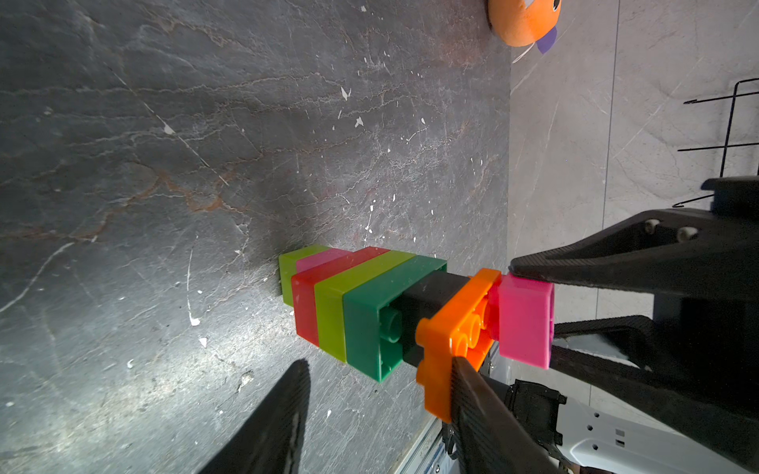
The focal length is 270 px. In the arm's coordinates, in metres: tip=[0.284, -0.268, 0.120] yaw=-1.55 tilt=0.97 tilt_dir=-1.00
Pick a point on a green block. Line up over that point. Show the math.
Green block: at (370, 307)
Spot straight below the gripper: (242, 311)
Offset right in the image ≈ 0.005 m
Offset up in the image ≈ 0.021 m
Image right, in the arm's axes = (cos(yaw), sin(yaw)) = (cos(-1.55), sin(-1.55)) = (0.021, -1.000)
Image up, in the arm's axes = (-sin(yaw), cos(yaw)) = (1.000, 0.021)
Move = offset right × image right + offset up × image up = 0.005 × (0.021, -1.000) + 0.021 × (1.000, 0.021) = (0.021, -0.005) m
Goal = tip + move = (0.284, -0.268) + (0.021, -0.005) = (0.305, -0.273) m
Length of the move = √(0.021² + (-0.005)²) = 0.022 m
Lined up before moving (within 0.02 m)? 0.022 ≥ 0.02, so no
